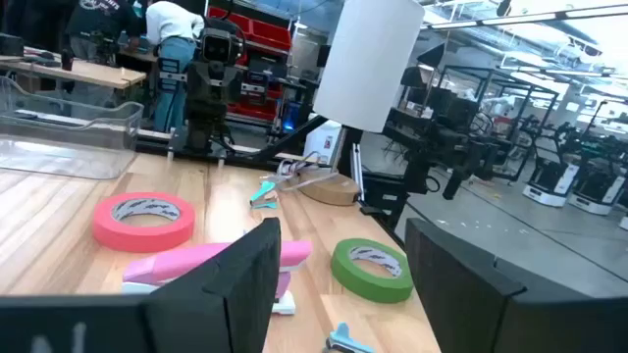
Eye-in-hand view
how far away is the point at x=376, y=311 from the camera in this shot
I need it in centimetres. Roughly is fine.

39

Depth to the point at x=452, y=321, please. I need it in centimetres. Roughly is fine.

8

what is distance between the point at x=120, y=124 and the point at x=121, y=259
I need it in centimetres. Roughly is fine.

25

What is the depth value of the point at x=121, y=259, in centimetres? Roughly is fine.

36

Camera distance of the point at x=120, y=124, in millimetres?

502

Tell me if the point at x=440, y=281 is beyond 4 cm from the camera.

Yes.

